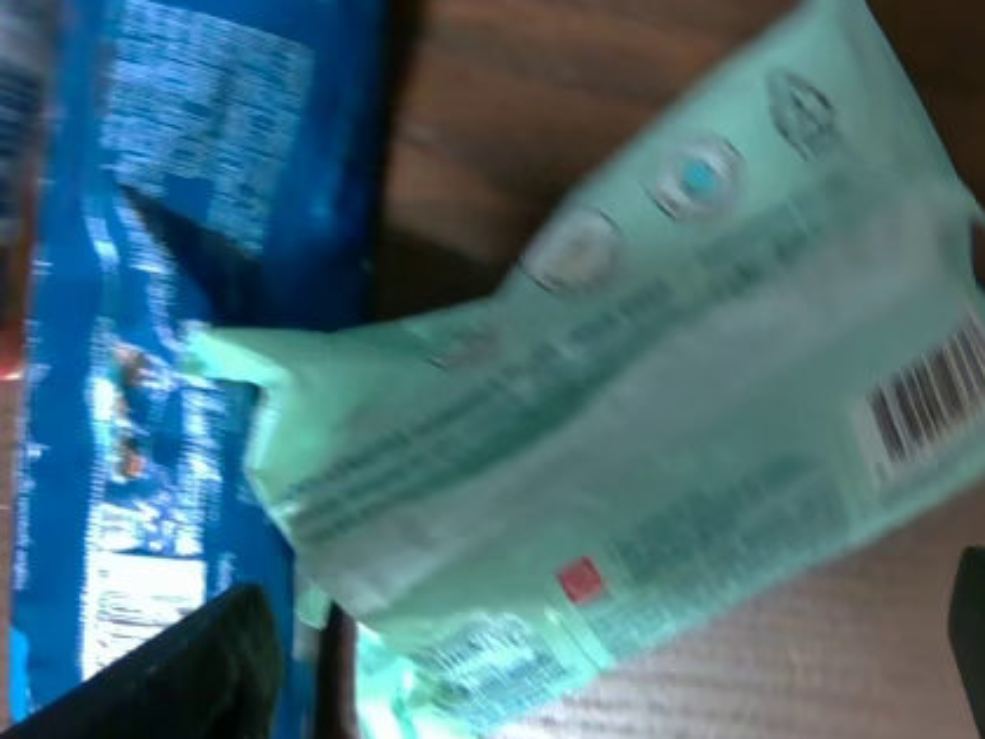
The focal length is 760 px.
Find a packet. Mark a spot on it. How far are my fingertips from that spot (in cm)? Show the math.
Where the fingertips would meet: at (592, 635), depth ≈ 9.5 cm
Packet: at (561, 460), depth ≈ 9.8 cm
Ahead = object depth - fingertip depth = 9.8 - 9.5 = 0.3 cm
Right of the fingertips ≈ -0.4 cm
Down from the fingertips ≈ -2.1 cm
Distance = sqrt(ahead^2 + right^2 + down^2) = sqrt(0.3^2 + (-0.4)^2 + (-2.1)^2) = 2.2 cm
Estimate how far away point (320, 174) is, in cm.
11.5
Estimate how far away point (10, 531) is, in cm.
14.2
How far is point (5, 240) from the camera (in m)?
0.120
